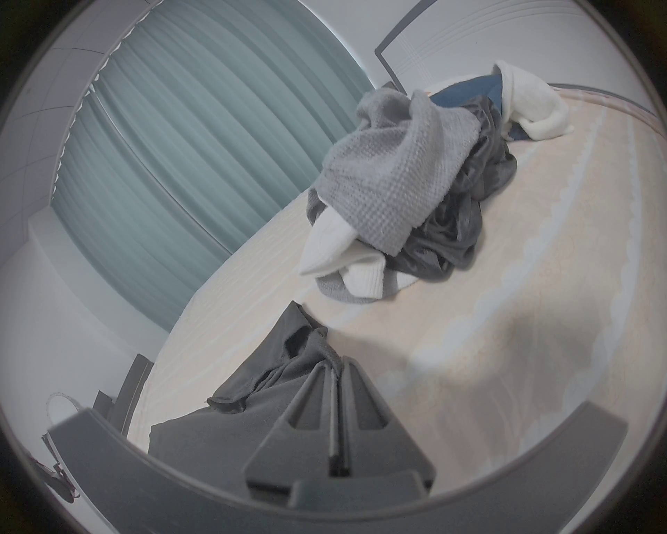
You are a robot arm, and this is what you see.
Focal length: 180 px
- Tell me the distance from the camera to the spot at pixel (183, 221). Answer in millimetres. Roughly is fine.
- It's roughly 1216 mm from the lens.
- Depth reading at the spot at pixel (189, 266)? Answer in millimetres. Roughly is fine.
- Depth: 1427 mm.
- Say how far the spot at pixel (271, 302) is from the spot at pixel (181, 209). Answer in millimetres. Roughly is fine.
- 1535 mm or so.
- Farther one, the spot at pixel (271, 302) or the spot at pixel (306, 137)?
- The farther one is the spot at pixel (306, 137).
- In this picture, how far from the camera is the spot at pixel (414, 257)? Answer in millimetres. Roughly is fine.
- Roughly 116 mm from the viewpoint.
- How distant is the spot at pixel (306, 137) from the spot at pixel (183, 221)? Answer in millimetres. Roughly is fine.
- My estimate is 1192 mm.
